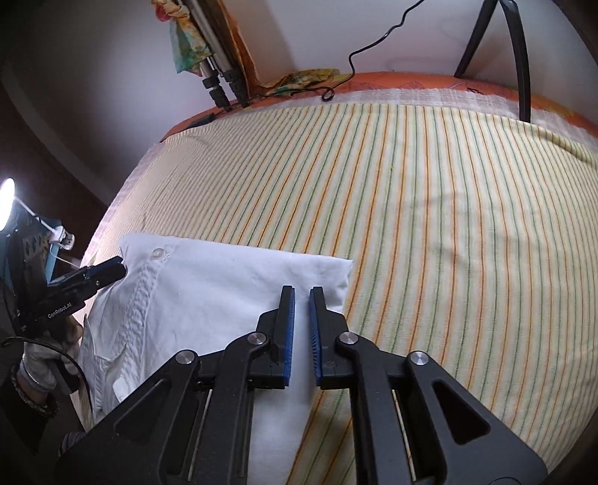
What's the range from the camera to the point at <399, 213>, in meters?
0.129
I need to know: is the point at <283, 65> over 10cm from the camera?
yes
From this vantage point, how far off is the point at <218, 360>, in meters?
0.065
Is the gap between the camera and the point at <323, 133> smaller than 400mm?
yes
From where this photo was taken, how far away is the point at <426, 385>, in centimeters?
4.9
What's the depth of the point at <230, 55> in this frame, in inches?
10.2
